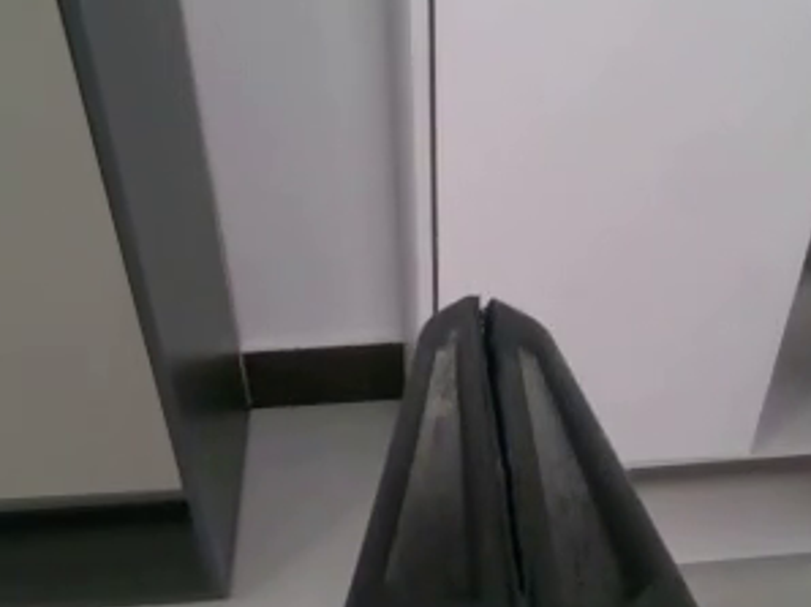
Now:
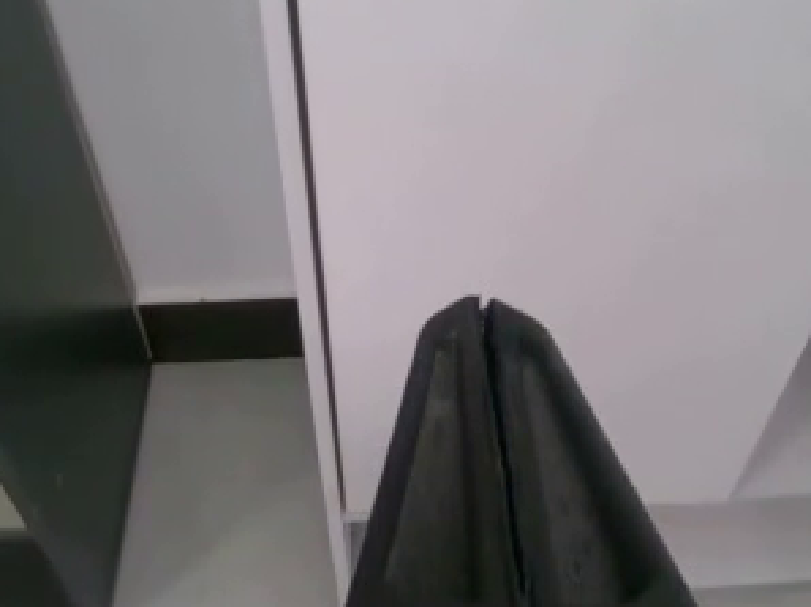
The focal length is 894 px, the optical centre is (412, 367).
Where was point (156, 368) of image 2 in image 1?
[254, 414]
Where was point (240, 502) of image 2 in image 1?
[334, 509]
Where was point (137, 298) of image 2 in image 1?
[243, 347]
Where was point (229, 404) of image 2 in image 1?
[318, 438]
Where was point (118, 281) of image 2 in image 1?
[231, 332]
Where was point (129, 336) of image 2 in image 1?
[236, 381]
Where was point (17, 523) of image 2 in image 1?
[174, 489]
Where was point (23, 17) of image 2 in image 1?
[184, 109]
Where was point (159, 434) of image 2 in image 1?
[260, 461]
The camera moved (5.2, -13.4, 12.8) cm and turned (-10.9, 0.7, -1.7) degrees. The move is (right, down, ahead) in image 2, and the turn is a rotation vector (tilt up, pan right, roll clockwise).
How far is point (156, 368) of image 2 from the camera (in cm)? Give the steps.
Match in image 1: (254, 414)
Lens distortion: small
Corrected for the turn = (254, 414) rotated by (10.9, -0.7, 1.7) degrees = (242, 238)
Disparity in y = 238 - 368 = -130 px
Pixels from centre = 238 - 367 = -129 px
Depth = (focal length · move down - pixels from centre · move ahead) / disparity = (894 · (-13.4) - (-129) · 12.8) / (-130) = (-11979.6 - (-1651.2)) / (-130) = -10328.4 / (-130) = 79.4 cm
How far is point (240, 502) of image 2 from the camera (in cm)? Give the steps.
Match in image 1: (334, 509)
Lens distortion: small
Corrected for the turn = (334, 509) rotated by (10.9, -0.7, 1.7) degrees = (322, 335)
Disparity in y = 335 - 502 = -167 px
Pixels from centre = 335 - 367 = -32 px
Depth = (focal length · move down - pixels from centre · move ahead) / disparity = (894 · (-13.4) - (-32) · 12.8) / (-167) = (-11979.6 - (-409.6)) / (-167) = -11570 / (-167) = 69.3 cm
